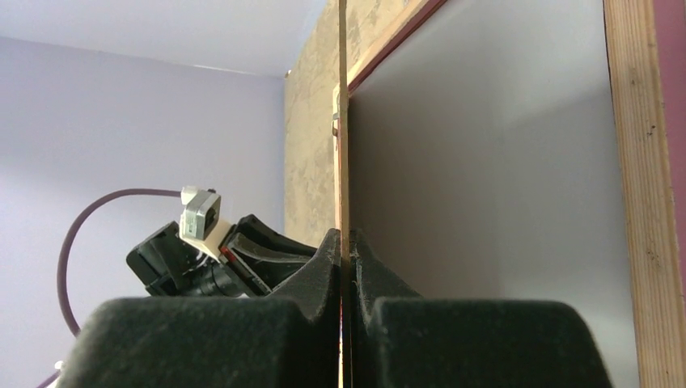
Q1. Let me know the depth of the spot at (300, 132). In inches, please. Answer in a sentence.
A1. The depth of the spot at (300, 132) is 26.4 inches.

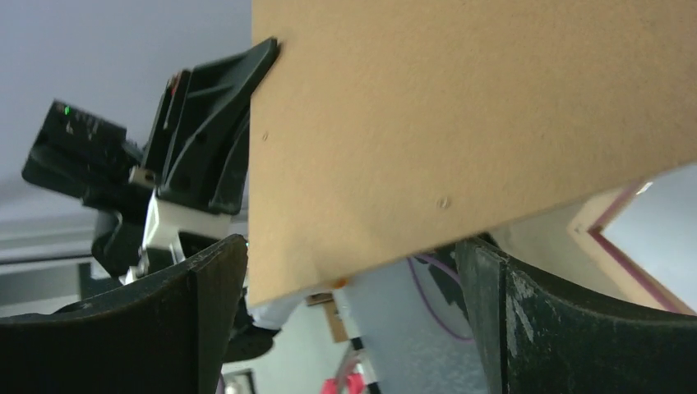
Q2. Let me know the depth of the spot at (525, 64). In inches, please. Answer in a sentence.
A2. The depth of the spot at (525, 64) is 4.9 inches.

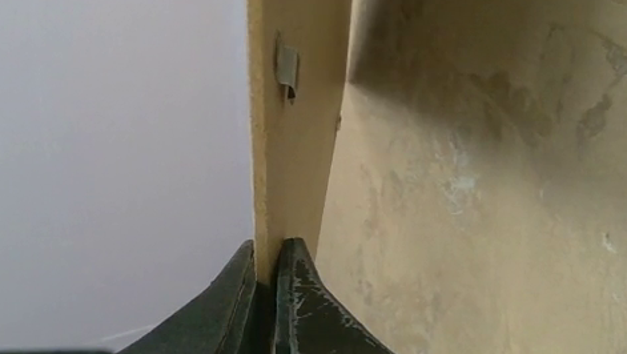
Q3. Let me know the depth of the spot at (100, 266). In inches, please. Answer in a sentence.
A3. The depth of the spot at (100, 266) is 26.9 inches.

